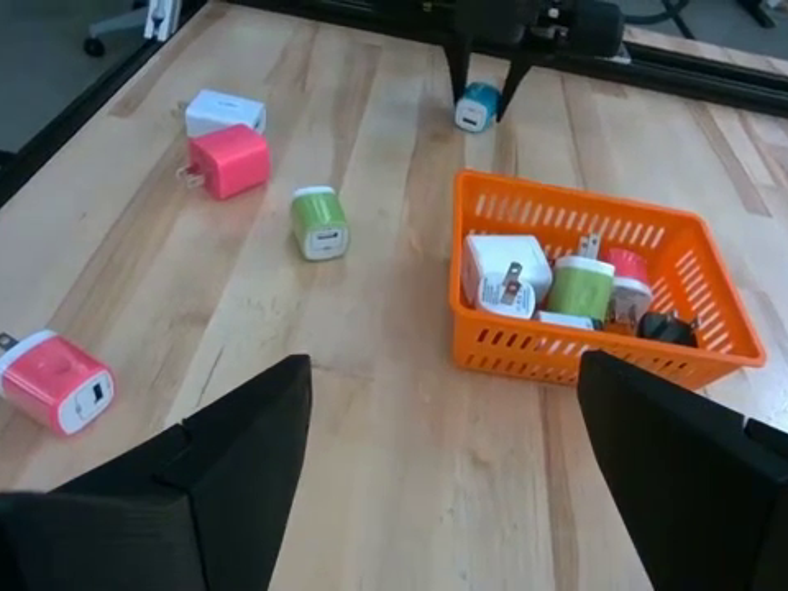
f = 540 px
Compared with the jaws, the orange basket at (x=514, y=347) is off to the right.
